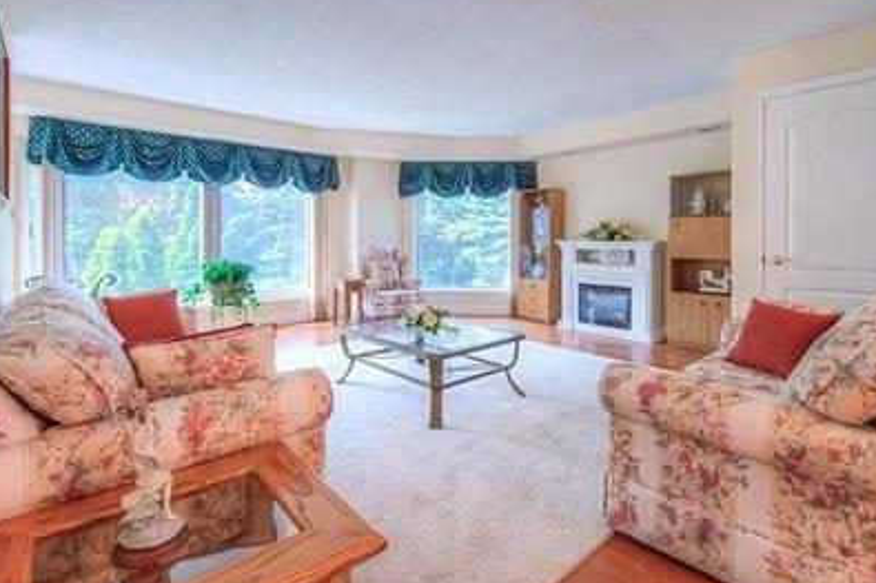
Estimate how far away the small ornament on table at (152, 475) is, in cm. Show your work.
Endpoints: (144, 389), (127, 560)
Real span ≈ 33.7 cm
Span in the image = √((144 - 127)² + (560 - 389)²) = 172 px
Focal length ≈ 460 px
Depth = focal length × real span / span in the image = 460 × 33.7 / 172 = 90.1 cm
